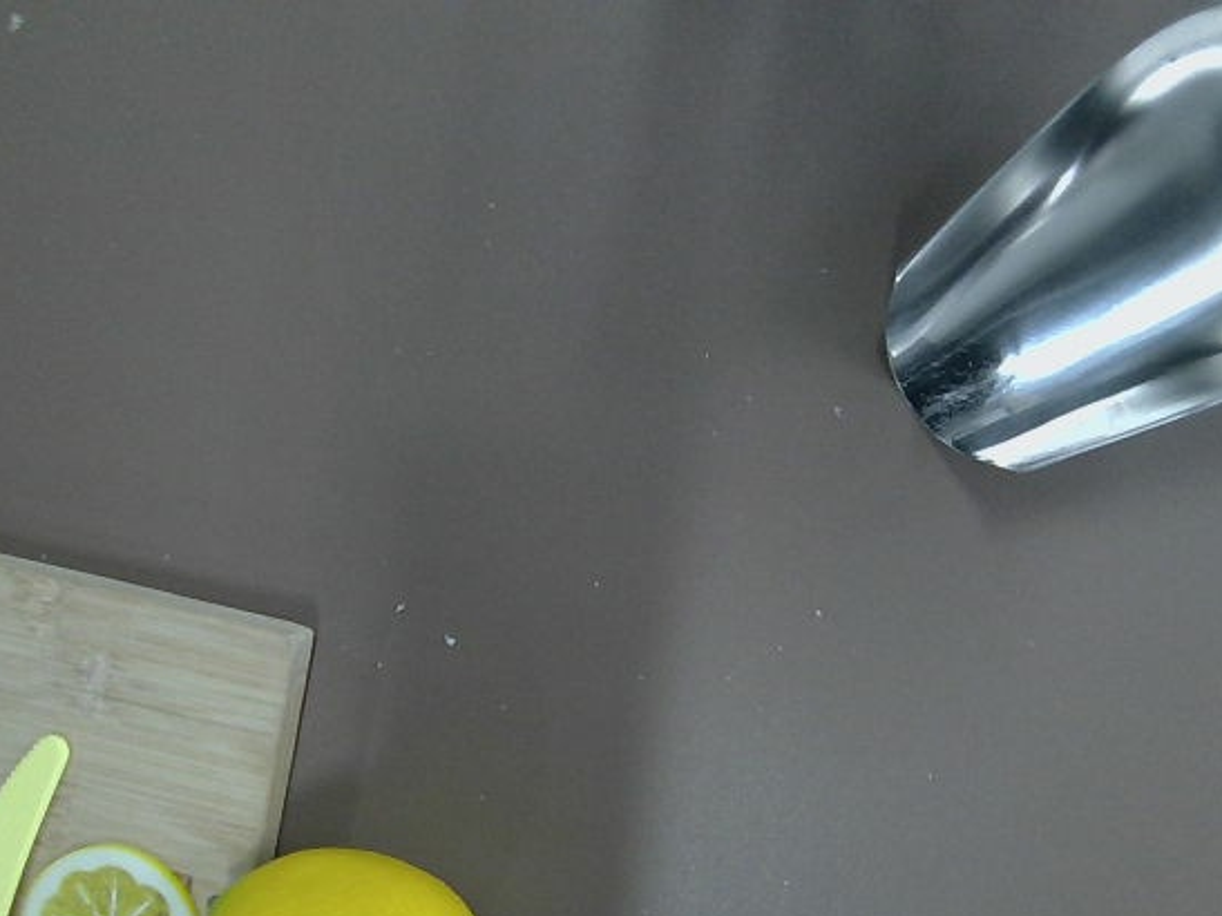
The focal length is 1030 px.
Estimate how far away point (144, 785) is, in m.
0.330
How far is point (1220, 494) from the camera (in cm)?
30.9
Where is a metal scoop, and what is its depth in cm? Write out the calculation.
Position in the image: (1167, 255)
Edges: (1092, 84), (1212, 404)
Apparent size = √((1212 − 1092)² + (404 − 84)²) = 342 px
Physical size ≈ 9.4 cm
Depth = focal length × physical size / apparent size = 1030 × 9.4 / 342 = 28.3 cm
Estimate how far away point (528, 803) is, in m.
0.335
